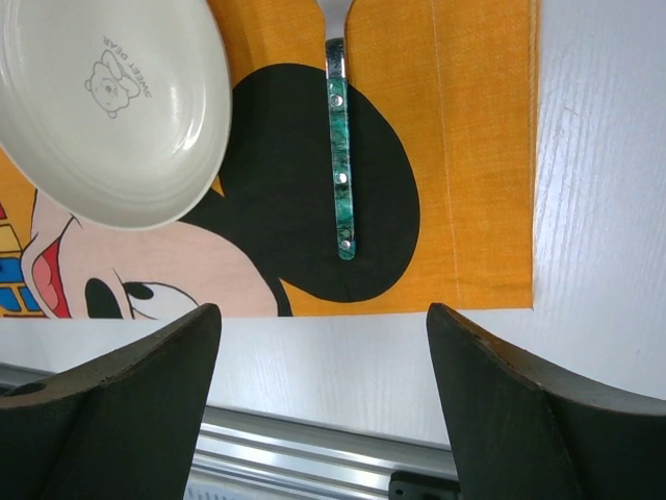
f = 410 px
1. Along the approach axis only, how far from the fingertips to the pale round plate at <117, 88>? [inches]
7.2 in
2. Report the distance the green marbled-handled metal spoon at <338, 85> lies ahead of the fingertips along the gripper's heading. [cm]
14.4 cm
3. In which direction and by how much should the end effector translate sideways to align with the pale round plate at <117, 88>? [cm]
14.3 cm left
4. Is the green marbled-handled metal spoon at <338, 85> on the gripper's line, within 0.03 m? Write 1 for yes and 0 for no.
1
